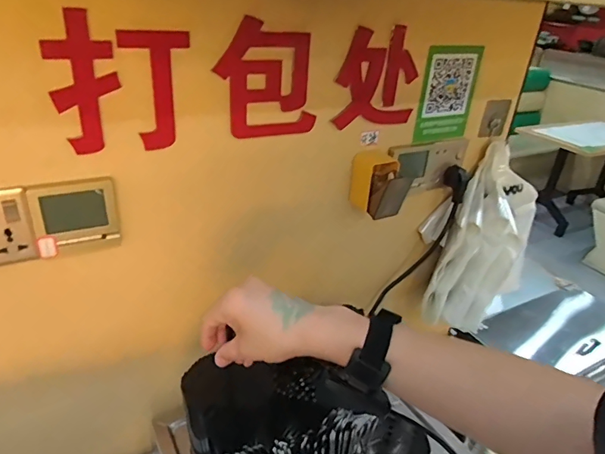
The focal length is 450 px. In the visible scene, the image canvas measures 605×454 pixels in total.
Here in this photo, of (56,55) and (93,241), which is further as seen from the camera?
(93,241)

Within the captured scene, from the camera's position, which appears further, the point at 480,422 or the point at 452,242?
the point at 452,242

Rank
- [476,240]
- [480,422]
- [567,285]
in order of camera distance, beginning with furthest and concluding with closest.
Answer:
[567,285] > [476,240] > [480,422]

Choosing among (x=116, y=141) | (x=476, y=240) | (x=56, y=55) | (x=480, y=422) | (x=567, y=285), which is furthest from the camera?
(x=567, y=285)

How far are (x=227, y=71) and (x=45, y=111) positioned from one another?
0.20 metres

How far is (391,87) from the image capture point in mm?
674

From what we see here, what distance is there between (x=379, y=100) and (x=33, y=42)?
44.1 cm

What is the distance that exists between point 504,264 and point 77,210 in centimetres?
70.3

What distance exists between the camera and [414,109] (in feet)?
2.34

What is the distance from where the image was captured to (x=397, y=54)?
2.134 feet

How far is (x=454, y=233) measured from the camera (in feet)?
2.71

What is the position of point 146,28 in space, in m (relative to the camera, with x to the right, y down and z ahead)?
(-0.164, -0.208, 0.475)

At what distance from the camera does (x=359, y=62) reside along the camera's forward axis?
0.62 m

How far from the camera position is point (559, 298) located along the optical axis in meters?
1.33

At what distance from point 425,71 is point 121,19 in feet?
1.47

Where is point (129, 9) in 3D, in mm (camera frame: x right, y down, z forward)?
(-175, -219, 456)

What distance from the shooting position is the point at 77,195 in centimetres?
50.0

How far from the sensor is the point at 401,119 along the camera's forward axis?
2.319 ft

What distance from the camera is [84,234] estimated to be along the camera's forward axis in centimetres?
52.3

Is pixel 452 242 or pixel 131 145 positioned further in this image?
pixel 452 242

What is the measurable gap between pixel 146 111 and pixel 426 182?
1.588ft

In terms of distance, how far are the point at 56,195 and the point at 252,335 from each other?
0.26m

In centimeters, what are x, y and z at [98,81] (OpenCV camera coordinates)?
(-21.4, -15.2, 47.3)
